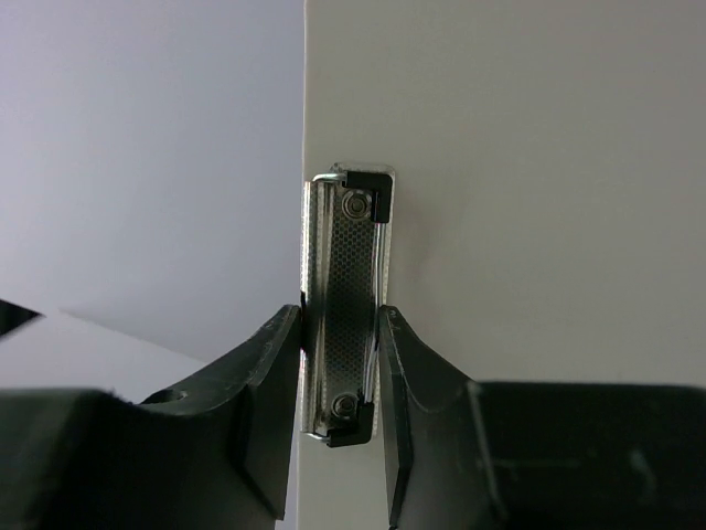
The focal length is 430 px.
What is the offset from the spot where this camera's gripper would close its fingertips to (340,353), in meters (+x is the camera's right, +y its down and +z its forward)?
(0.001, 0.011, -0.007)

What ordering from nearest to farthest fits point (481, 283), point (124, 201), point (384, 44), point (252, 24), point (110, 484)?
point (110, 484)
point (384, 44)
point (481, 283)
point (252, 24)
point (124, 201)

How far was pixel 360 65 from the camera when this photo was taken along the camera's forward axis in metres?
0.145

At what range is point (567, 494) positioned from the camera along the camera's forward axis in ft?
0.096

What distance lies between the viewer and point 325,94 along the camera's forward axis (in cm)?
14.7

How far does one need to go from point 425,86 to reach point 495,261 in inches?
2.74

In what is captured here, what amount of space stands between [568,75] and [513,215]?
0.052 meters

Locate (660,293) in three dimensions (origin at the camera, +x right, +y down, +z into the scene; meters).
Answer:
(0.123, 0.009, 0.173)

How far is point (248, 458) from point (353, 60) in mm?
127

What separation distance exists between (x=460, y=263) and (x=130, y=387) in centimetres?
54.8

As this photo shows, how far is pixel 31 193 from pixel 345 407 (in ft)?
2.039

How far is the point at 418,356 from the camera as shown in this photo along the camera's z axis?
0.098 m

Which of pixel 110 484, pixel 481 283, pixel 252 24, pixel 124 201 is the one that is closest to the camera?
pixel 110 484

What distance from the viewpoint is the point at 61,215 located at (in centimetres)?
58.6

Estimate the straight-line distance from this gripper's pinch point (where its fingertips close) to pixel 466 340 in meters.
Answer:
0.057

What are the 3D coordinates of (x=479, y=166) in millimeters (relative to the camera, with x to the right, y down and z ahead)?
(45, -38, 156)

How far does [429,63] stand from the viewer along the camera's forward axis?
0.146m

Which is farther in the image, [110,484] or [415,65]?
[415,65]

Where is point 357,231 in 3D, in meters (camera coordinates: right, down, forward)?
(0.001, -0.012, 0.132)

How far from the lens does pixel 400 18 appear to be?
0.471ft

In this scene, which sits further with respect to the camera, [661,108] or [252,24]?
[252,24]

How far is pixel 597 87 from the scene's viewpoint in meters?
0.152

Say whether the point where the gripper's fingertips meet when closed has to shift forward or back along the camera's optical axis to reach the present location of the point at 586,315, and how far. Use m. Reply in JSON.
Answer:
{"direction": "forward", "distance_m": 0.023}

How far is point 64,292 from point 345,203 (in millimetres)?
651

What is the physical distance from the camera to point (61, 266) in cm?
61.0

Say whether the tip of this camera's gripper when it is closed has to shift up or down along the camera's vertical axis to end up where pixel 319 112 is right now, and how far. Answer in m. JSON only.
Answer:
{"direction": "up", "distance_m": 0.071}

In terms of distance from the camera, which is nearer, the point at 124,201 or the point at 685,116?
the point at 685,116
